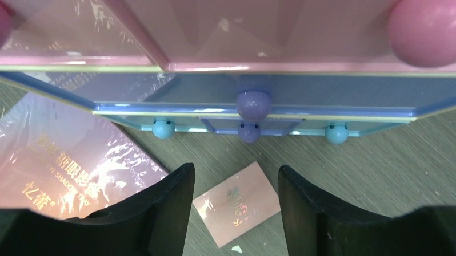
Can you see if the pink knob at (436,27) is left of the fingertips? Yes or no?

No

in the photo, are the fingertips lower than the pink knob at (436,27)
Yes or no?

Yes

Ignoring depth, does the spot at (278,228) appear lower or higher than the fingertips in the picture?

Lower

